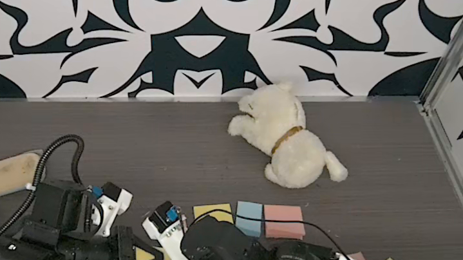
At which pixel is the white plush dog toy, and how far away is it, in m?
(272, 119), 1.054 m
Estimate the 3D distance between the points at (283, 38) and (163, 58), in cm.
28.1
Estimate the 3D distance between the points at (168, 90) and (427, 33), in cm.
62.4
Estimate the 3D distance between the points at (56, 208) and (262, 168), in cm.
56.6
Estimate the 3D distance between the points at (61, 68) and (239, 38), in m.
0.433
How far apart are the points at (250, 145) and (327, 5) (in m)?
0.351
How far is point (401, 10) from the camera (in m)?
1.070
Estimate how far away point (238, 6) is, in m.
1.069
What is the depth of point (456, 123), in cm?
115.6
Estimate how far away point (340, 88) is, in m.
1.249
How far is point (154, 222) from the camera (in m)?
0.650
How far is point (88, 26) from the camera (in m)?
1.096
